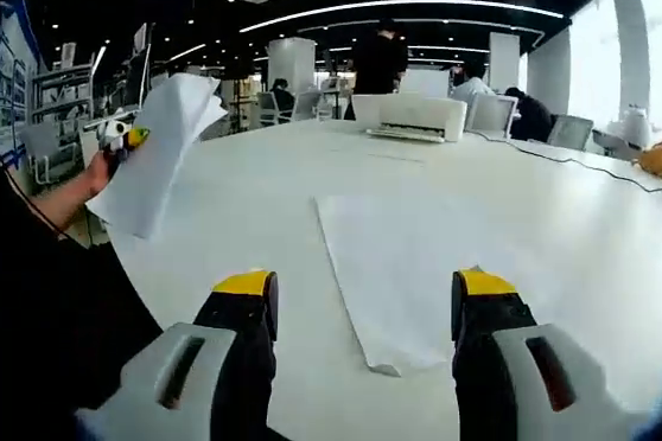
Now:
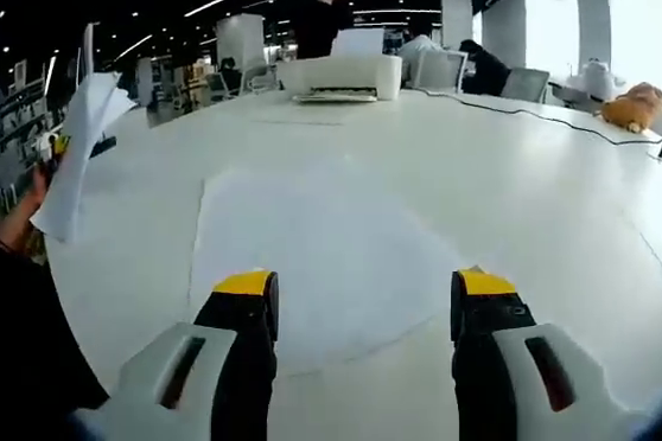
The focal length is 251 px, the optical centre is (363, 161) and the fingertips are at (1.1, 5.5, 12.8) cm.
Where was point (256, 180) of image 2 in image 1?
[357, 208]
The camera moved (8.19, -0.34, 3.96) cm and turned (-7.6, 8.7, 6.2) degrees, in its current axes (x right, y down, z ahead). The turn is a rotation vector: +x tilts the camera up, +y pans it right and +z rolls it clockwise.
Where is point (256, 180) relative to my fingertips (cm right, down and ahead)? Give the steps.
Match in image 1: (357, 208)
Lens distortion: too large to triangulate
Estimated depth ≈ 31.1 cm
Right of the camera ≈ -14.2 cm
Down from the camera ≈ 2.6 cm
From the fingertips = (right, down, depth) − fingertips = (-14.2, 2.6, 31.1) − (1.1, 5.5, 12.8) = (-15.3, -2.9, 18.3) cm
Between the fingers? no
